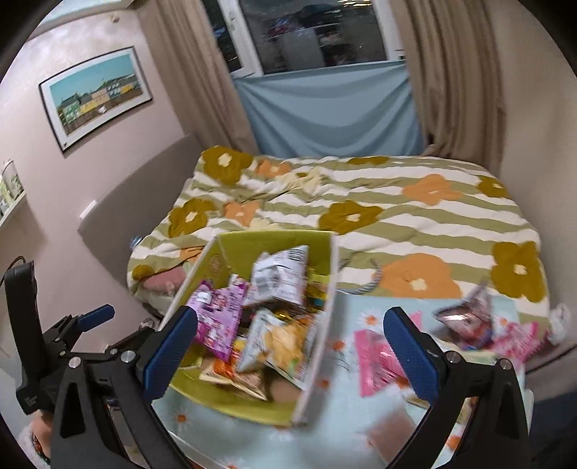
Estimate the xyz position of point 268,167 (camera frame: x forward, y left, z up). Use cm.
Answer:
(120.5, 11.7, 44.9)

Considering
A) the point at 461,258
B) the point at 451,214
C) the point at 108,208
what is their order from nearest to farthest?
the point at 461,258 → the point at 451,214 → the point at 108,208

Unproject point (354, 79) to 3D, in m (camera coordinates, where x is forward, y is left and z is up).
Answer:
(1.056, -0.415, 1.049)

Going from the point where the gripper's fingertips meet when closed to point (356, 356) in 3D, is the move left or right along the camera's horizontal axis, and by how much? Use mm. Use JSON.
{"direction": "right", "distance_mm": 113}

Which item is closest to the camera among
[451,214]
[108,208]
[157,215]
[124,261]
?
[451,214]

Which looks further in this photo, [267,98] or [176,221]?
[267,98]

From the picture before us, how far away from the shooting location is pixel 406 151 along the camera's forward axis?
128.9cm

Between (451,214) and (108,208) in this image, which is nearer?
(451,214)

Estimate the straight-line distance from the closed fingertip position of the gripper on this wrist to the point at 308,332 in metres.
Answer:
0.175

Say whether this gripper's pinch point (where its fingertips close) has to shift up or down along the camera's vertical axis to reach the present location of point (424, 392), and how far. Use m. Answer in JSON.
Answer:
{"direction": "down", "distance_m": 0.022}

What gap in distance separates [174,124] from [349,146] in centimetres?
131.7

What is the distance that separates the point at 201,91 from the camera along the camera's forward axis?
1.126 m

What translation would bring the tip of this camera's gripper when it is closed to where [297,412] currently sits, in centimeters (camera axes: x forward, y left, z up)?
(6.1, -0.8, -14.2)

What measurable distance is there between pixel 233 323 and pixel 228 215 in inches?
33.67

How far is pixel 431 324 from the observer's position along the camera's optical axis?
32.2cm

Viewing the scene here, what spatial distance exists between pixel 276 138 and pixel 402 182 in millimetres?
1009

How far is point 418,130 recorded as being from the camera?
3.765 ft

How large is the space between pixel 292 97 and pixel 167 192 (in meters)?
1.031

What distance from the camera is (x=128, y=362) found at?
0.059 metres

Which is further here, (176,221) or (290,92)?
(290,92)

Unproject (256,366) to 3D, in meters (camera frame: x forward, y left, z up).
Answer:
(0.275, 0.045, -0.167)

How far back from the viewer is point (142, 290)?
2.991 ft

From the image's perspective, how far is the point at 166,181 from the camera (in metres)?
1.214

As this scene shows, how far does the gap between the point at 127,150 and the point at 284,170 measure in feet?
3.349

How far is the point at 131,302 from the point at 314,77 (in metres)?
1.843

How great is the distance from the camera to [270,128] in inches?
57.82

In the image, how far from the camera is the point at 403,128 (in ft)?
3.889
